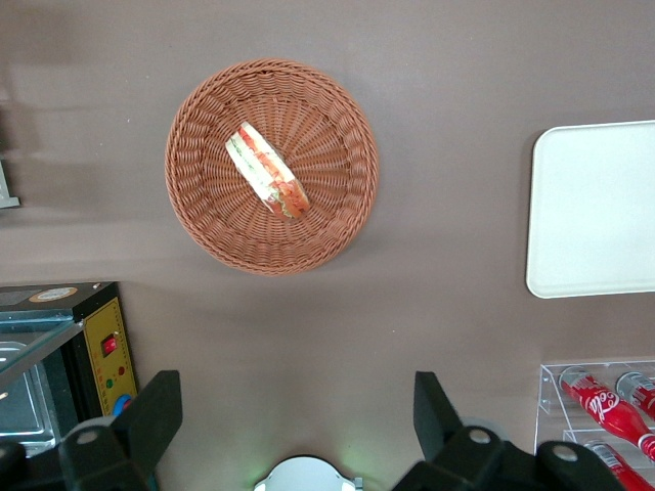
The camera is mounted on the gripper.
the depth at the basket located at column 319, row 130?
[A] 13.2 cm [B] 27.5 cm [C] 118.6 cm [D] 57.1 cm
[D] 57.1 cm
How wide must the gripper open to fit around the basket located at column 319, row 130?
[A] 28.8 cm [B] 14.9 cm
[A] 28.8 cm
